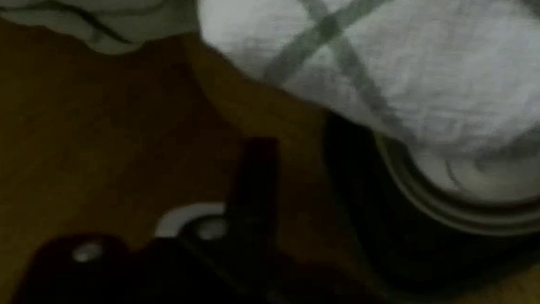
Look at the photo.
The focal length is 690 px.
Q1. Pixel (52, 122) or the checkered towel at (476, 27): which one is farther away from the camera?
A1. pixel (52, 122)

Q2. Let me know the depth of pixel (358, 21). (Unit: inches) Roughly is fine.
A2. 5

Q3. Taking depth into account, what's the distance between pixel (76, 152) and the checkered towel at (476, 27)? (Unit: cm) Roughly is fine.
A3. 17

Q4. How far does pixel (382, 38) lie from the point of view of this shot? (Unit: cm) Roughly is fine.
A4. 13

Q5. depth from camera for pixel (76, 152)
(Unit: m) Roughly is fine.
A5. 0.25

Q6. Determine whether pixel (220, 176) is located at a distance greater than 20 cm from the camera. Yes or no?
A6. yes

